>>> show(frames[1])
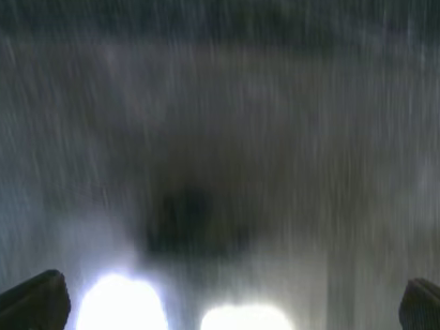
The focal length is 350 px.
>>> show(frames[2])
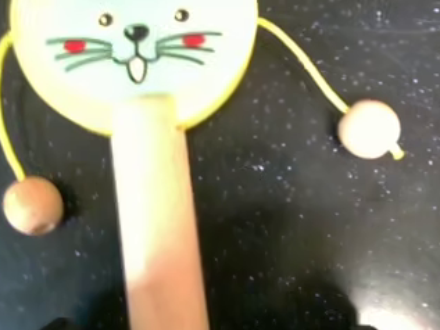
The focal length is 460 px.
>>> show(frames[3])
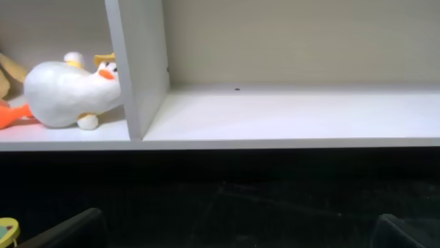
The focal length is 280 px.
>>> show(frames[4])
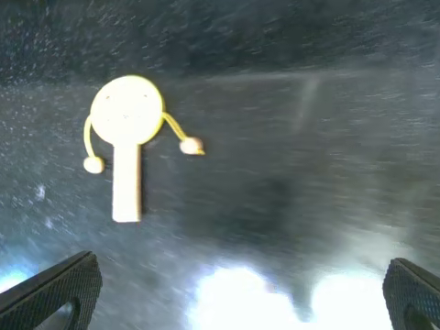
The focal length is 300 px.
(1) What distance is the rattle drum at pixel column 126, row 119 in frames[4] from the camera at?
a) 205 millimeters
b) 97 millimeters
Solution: a
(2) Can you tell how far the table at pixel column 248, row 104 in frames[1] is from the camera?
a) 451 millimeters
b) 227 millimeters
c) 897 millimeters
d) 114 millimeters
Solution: b
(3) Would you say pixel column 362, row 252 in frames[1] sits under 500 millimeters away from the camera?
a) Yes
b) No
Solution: a
